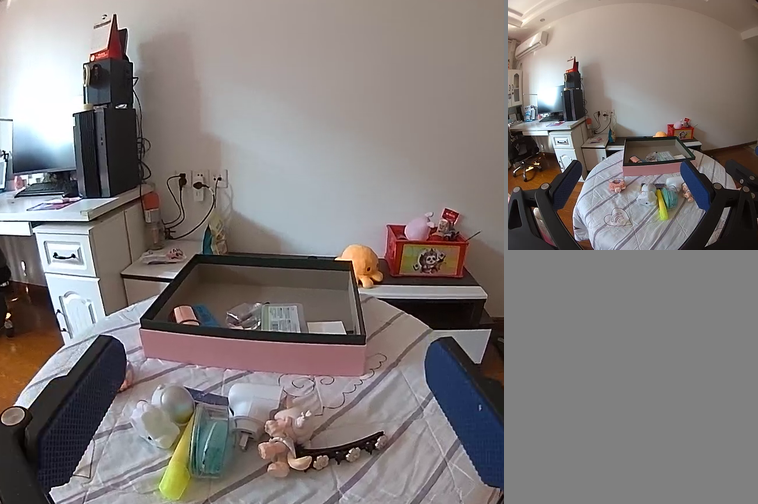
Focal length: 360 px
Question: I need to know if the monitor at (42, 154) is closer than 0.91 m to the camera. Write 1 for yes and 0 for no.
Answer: 0

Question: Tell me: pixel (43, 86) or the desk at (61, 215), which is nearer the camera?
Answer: desk at (61, 215)

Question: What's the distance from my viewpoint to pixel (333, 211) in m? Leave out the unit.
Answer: 1.57

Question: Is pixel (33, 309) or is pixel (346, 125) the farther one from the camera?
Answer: pixel (33, 309)

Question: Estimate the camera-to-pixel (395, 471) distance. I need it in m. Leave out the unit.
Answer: 0.26

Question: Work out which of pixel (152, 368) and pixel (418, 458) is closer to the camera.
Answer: pixel (418, 458)

